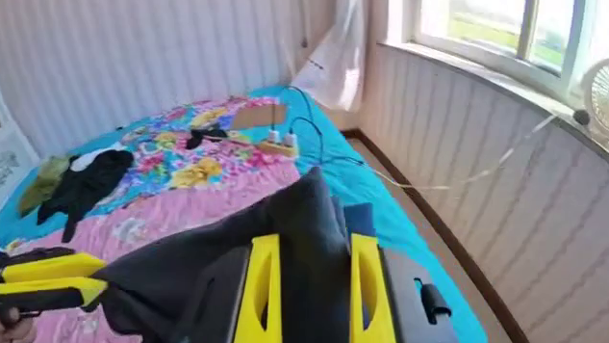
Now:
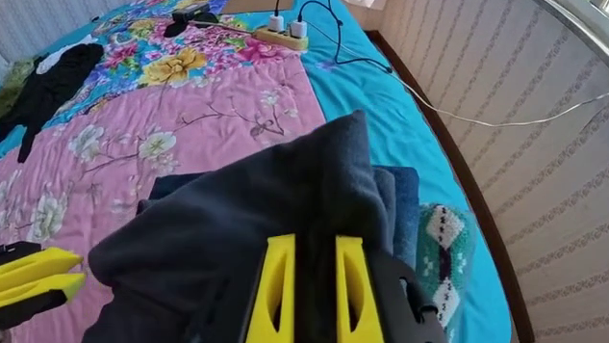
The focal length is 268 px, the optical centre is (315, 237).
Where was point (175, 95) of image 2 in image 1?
[200, 196]
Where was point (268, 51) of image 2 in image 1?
[269, 159]
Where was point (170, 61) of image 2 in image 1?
[193, 169]
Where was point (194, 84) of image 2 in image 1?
[215, 187]
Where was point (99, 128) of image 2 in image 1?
[140, 220]
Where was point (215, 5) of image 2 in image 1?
[223, 122]
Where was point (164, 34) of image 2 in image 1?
[185, 146]
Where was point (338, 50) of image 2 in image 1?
[321, 153]
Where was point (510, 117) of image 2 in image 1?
[470, 176]
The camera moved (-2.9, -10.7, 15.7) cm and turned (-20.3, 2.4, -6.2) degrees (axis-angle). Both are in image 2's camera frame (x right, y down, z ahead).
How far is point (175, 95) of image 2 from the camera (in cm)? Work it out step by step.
Same point in image 1: (200, 196)
Lens distortion: too large to triangulate
Depth ≈ 60.5 cm
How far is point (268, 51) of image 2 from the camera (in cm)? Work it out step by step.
Same point in image 1: (269, 159)
Lens distortion: too large to triangulate
Depth ≈ 69.1 cm
